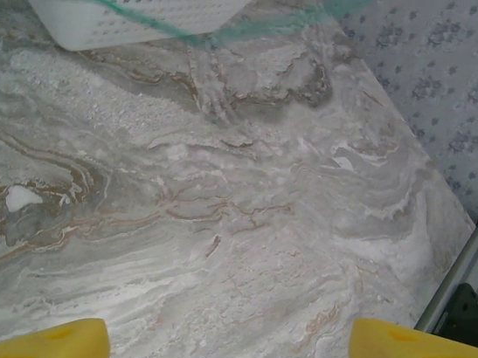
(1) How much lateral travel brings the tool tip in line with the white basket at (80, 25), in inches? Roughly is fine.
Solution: Left: 4 in
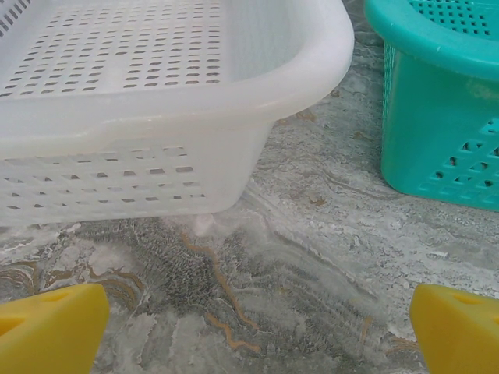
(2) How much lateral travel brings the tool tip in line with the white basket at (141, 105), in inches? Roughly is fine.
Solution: Left: 1 in
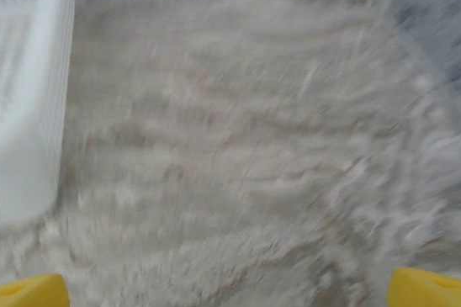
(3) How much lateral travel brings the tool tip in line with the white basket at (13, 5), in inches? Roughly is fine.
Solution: Left: 9 in
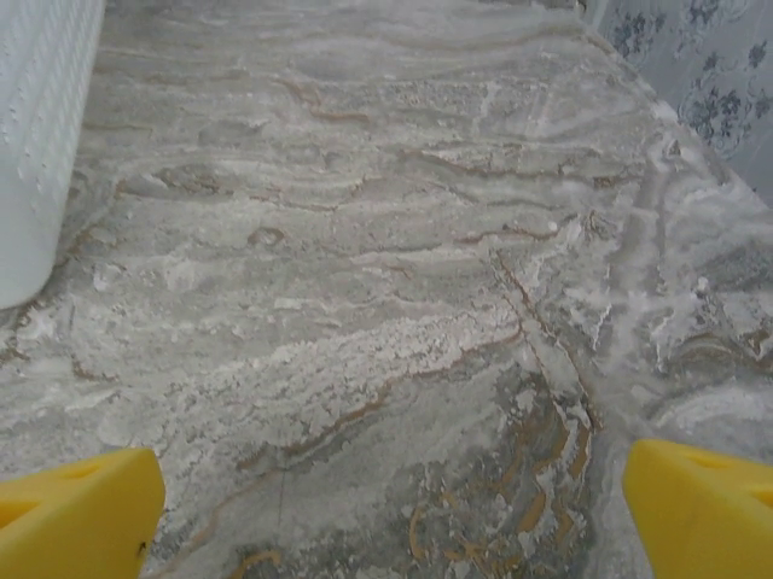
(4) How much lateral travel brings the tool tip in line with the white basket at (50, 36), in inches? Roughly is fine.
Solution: Left: 5 in
